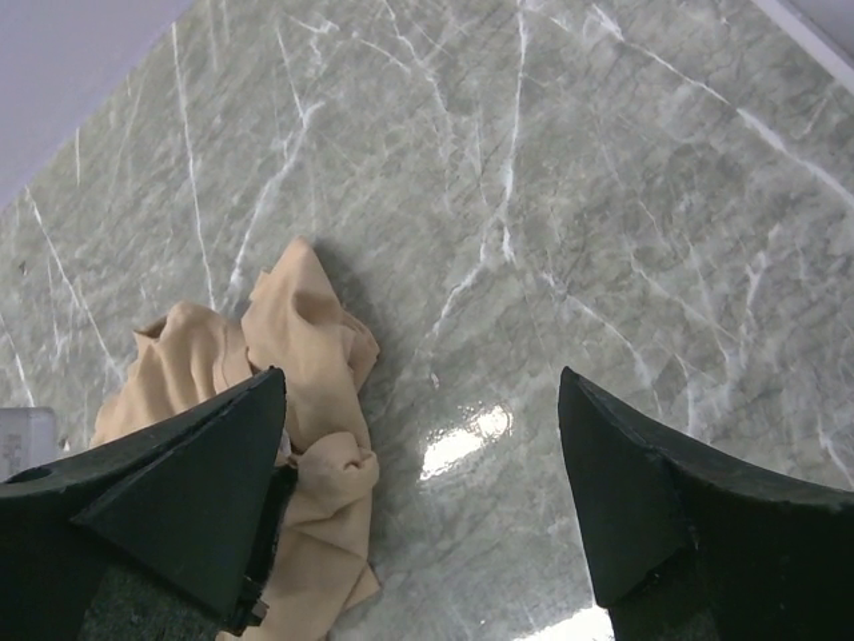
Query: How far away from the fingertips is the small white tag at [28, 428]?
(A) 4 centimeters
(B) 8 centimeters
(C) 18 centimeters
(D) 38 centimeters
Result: C
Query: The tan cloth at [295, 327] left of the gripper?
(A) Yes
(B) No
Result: A
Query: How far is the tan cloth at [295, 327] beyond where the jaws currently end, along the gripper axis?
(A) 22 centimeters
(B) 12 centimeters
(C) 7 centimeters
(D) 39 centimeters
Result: B
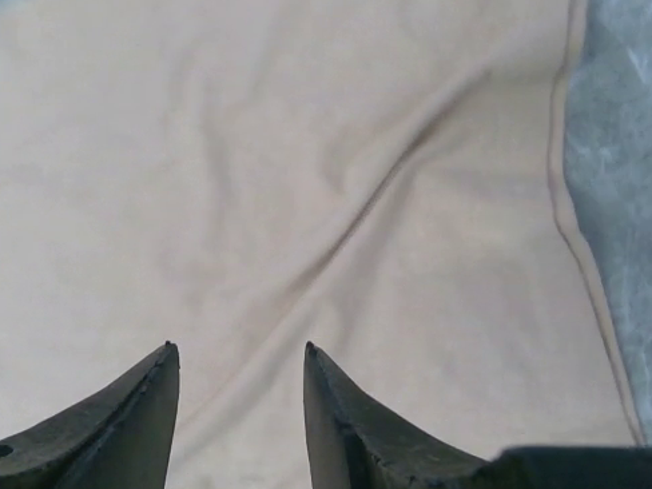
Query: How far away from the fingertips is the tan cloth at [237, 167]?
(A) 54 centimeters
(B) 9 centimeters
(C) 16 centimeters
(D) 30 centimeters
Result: C
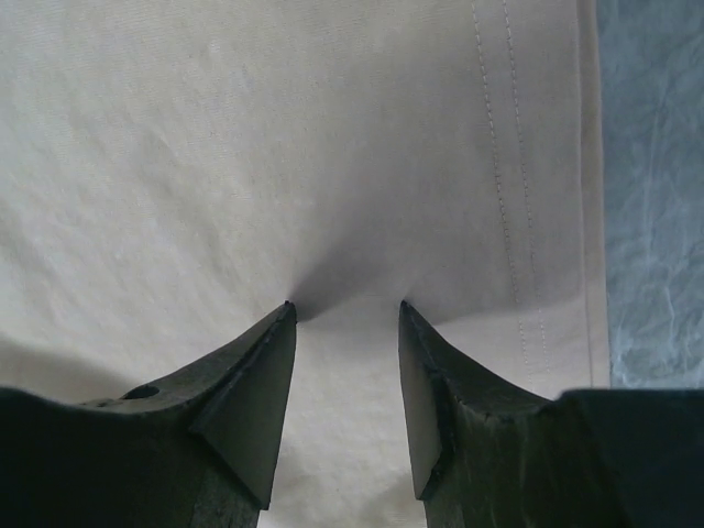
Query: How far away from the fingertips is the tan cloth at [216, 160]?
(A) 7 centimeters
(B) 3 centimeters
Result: A
